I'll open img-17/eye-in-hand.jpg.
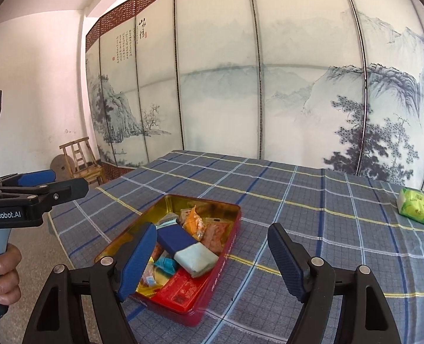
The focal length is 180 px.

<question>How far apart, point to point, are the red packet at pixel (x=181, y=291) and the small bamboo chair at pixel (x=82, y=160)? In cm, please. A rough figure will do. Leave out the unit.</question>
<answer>224</answer>
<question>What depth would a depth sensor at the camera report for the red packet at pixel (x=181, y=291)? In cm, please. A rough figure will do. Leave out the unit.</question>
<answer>21</answer>
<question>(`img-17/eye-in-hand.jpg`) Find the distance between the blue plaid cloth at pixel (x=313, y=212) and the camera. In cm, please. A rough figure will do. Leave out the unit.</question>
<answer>38</answer>
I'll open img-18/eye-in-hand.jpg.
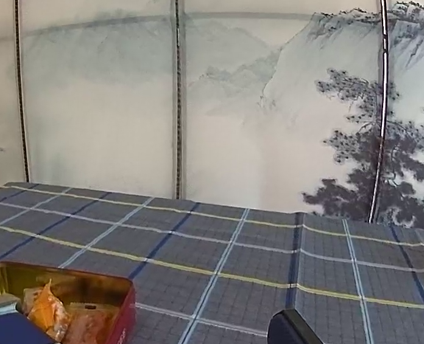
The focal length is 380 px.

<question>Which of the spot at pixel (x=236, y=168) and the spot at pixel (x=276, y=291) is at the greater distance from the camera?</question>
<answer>spot at pixel (x=236, y=168)</answer>
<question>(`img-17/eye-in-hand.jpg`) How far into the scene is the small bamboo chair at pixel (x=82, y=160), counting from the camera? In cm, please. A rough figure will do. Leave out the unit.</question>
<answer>181</answer>
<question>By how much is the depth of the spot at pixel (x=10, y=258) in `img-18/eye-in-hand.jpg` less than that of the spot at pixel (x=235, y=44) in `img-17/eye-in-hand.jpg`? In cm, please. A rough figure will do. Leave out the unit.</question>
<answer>23</answer>
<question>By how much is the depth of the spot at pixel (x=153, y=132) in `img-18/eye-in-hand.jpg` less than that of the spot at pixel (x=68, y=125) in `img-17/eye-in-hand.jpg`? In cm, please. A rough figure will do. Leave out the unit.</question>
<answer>126</answer>
